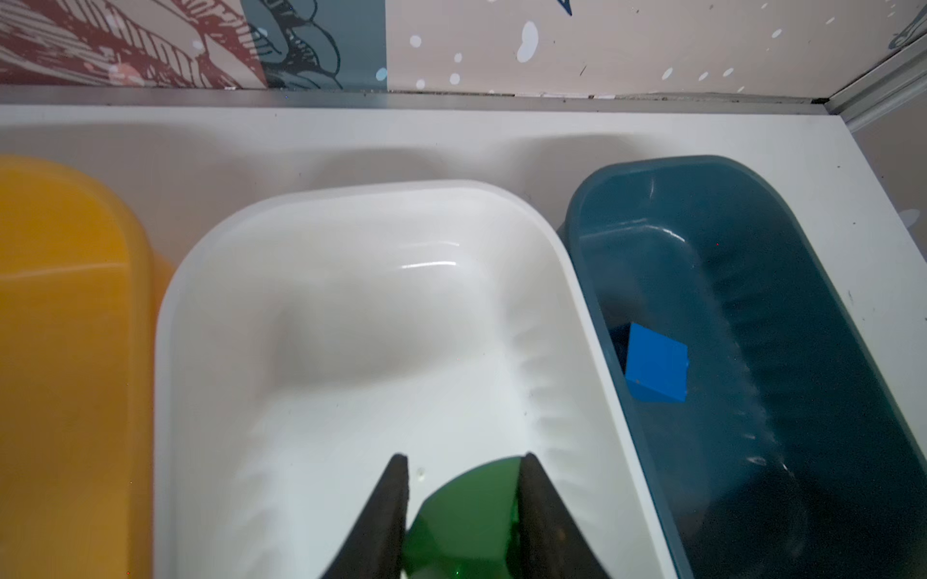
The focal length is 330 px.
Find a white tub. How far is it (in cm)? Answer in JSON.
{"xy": [374, 322], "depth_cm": 18.5}
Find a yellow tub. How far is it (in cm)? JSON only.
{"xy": [82, 284], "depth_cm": 15.8}
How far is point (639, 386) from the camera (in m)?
0.184
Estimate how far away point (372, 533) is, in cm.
6.5
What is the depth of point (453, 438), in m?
0.178
